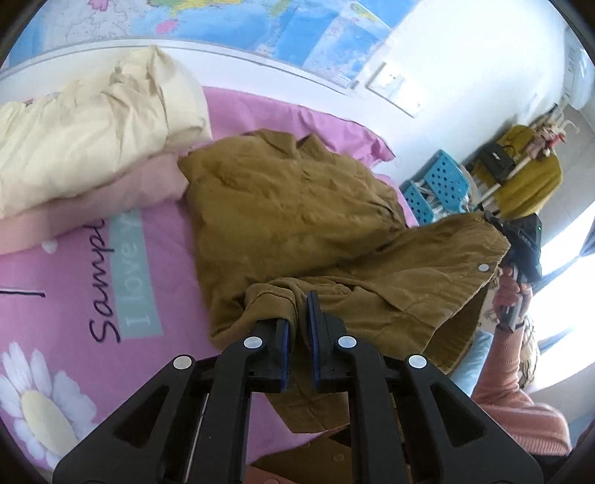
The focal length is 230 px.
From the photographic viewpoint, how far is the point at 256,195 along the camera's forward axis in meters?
0.283

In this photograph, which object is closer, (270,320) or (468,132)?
(270,320)

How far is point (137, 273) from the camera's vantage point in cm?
20.5

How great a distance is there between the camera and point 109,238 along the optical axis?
0.198 metres

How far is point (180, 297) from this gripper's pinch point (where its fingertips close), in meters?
0.162

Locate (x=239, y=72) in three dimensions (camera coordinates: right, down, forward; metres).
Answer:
(-0.112, -0.312, 0.328)

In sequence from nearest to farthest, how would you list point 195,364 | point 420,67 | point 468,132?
point 195,364, point 420,67, point 468,132

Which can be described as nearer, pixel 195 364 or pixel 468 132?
pixel 195 364

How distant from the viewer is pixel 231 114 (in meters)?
0.369

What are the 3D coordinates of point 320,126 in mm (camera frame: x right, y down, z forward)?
(45, -261, 476)

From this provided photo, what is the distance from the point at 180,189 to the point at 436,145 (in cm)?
90.9

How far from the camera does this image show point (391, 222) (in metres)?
0.390

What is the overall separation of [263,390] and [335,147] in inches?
21.85

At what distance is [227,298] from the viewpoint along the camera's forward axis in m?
0.225

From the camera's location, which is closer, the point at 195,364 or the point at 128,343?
the point at 195,364

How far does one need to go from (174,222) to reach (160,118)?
127 mm

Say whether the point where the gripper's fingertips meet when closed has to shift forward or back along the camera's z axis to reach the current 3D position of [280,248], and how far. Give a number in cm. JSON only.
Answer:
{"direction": "forward", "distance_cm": 14.5}

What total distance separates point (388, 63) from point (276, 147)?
13.44 inches

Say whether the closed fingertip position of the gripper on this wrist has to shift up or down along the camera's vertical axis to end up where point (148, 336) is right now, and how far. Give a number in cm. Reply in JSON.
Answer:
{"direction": "down", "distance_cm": 6.2}

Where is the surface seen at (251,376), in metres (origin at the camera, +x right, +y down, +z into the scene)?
(-0.016, 0.044, 0.065)

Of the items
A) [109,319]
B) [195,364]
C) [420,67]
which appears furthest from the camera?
[420,67]

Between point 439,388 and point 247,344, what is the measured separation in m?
0.067

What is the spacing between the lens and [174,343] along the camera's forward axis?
197 mm

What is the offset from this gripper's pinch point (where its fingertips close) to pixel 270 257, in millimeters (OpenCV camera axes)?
(-35, -17, 135)

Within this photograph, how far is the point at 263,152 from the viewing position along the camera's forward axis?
330 mm

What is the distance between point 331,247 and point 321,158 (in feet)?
0.804

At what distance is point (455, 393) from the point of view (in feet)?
0.153
